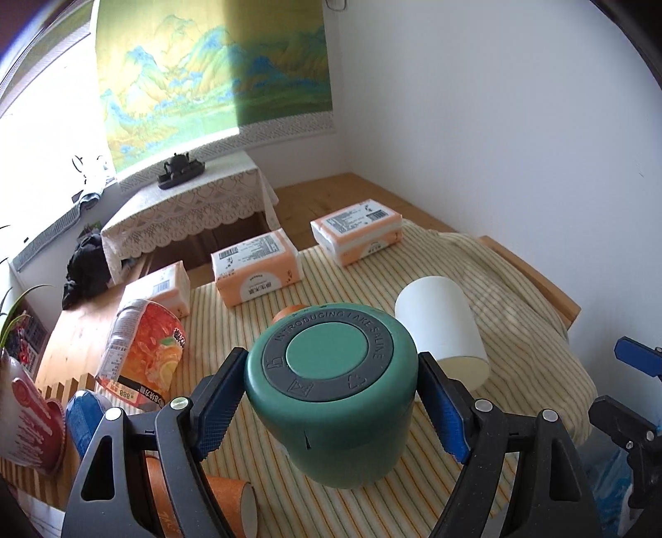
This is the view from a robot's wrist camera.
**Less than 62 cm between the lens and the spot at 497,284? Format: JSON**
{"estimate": true}

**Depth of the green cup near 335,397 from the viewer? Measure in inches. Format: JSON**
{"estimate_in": 3.0}

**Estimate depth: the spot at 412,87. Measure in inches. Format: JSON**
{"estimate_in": 33.9}

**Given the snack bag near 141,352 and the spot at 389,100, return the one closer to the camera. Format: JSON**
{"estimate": "snack bag near 141,352"}

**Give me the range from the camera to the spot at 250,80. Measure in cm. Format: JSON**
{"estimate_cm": 112.0}

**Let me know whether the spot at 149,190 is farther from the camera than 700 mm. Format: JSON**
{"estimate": true}

